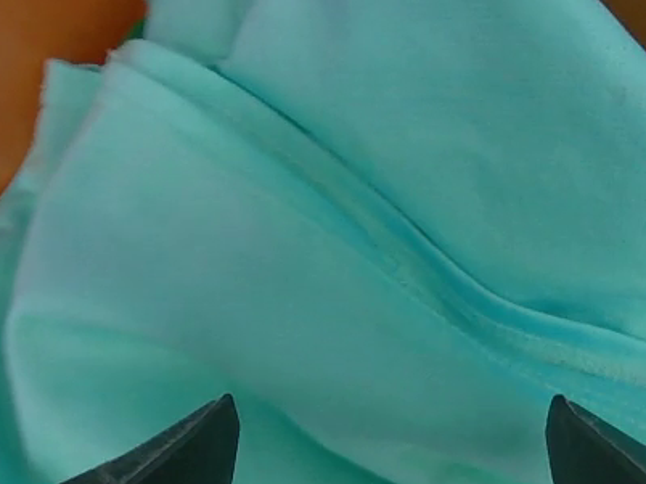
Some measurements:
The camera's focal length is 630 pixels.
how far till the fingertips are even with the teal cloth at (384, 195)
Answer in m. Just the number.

0.069

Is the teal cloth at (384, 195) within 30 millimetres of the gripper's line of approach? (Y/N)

Y

